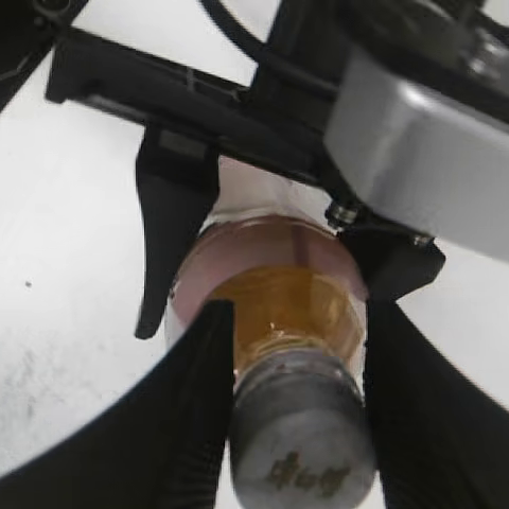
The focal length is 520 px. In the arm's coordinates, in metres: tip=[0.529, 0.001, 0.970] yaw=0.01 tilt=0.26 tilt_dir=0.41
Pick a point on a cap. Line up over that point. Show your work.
Cap: pixel (304, 457)
Spot straight below the gripper: (303, 343)
Gap right in the image ≈ -0.007 m
Gap up in the image ≈ -0.006 m
Image right, in the arm's axes = (cos(yaw), sin(yaw)) = (cos(0.01), sin(0.01)) = (1.000, 0.010)
Image up, in the arm's axes = (-sin(yaw), cos(yaw)) = (-0.010, 1.000)
Move = gap right × image right + gap up × image up = -0.007 × (1.000, 0.010) + (-0.006) × (-0.010, 1.000) = (-0.007, -0.006) m
New position = tip + move = (0.529, 0.001) + (-0.007, -0.006) = (0.522, -0.005) m
Distance to move = √((-0.007)² + (-0.006)²) = 0.009 m
Lined up to begin with (within 0.02 m)? 0.009 < 0.02, so yes
